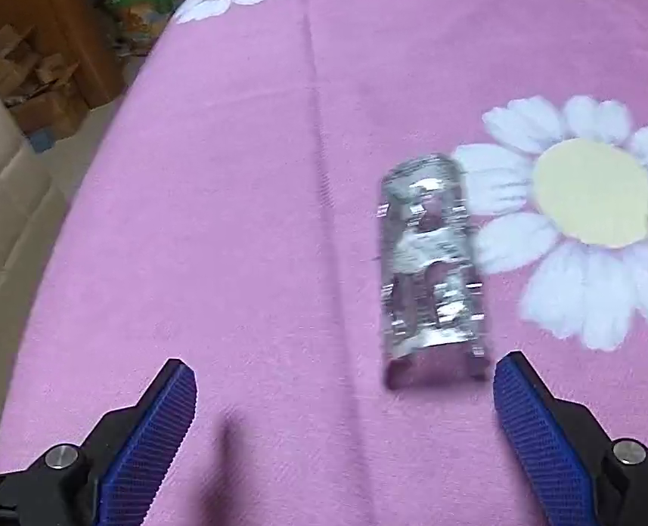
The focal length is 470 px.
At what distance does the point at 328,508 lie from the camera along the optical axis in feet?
0.382

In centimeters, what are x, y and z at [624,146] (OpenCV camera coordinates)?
(14.0, -5.3, 17.9)

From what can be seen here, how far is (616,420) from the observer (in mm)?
112

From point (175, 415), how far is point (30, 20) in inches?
88.09

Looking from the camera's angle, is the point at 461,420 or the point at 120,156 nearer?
the point at 461,420

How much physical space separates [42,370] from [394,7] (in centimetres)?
32.2

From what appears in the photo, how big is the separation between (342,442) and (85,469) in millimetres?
76

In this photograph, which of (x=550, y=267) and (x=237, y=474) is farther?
(x=550, y=267)

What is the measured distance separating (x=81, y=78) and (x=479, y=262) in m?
2.236

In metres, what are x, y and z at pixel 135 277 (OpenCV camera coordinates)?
(-0.079, 0.007, 0.183)

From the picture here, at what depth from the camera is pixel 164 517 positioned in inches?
4.76

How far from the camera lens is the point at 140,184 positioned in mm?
223

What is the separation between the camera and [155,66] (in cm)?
31.6

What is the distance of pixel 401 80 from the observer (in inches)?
9.36

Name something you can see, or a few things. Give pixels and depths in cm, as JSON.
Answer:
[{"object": "silver foil wrapper", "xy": [432, 269], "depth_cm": 13.0}, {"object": "pink tablecloth", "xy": [270, 178], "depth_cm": 20.5}]

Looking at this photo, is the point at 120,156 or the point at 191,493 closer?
the point at 191,493

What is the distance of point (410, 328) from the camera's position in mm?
120

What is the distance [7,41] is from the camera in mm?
1543
